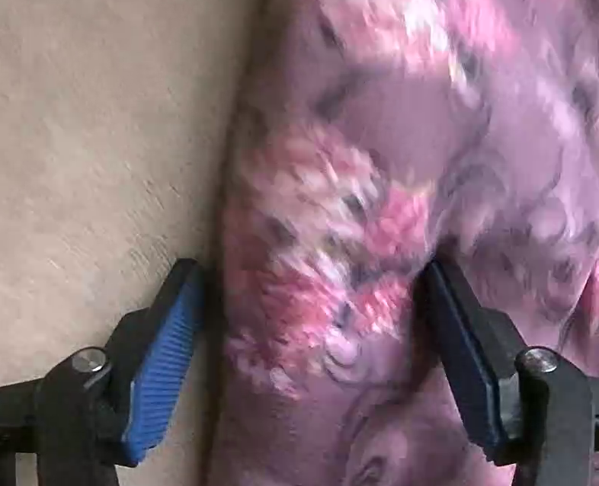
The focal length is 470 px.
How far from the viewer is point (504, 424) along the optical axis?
0.231 ft

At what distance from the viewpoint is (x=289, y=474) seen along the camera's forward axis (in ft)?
0.340

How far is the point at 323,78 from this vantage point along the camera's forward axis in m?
0.098

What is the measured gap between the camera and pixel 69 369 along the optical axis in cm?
7.6

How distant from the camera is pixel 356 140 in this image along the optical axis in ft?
0.326
